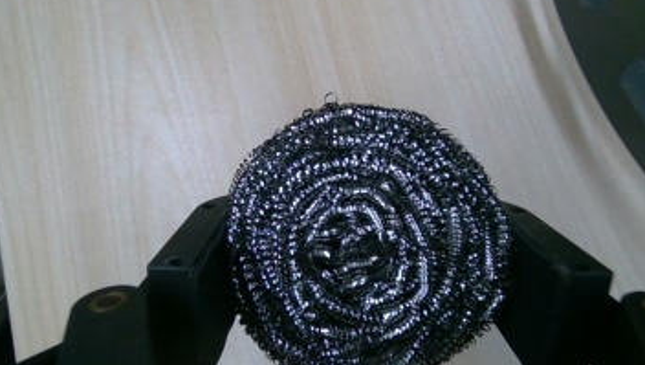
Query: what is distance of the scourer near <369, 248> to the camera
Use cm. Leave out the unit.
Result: 6.3
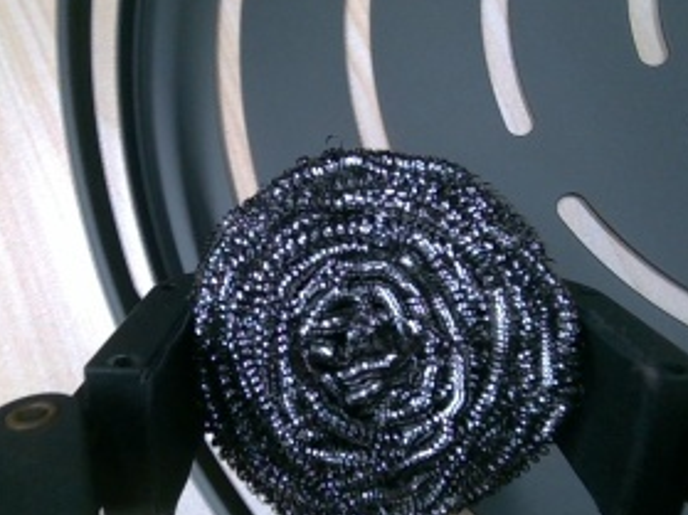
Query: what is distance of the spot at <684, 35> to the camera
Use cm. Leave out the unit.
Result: 15.0
